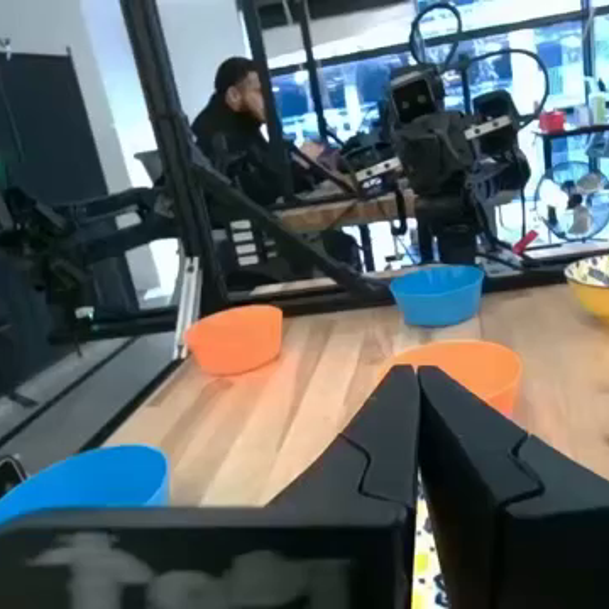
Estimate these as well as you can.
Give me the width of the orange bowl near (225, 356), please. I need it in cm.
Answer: 10 centimetres
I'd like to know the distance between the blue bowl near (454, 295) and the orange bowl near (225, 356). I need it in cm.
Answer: 27 centimetres
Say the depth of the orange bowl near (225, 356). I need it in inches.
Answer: 24 inches
